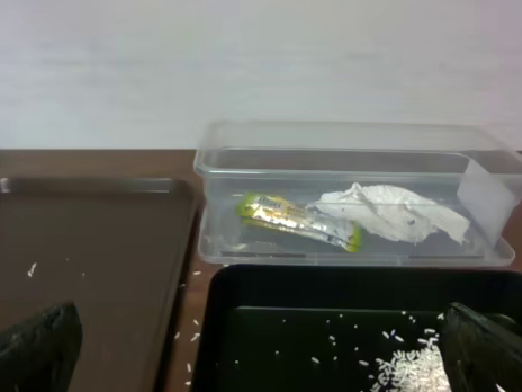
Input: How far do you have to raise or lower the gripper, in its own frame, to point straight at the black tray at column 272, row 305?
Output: down by 0.142 m
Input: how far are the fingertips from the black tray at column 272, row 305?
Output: 0.228 m
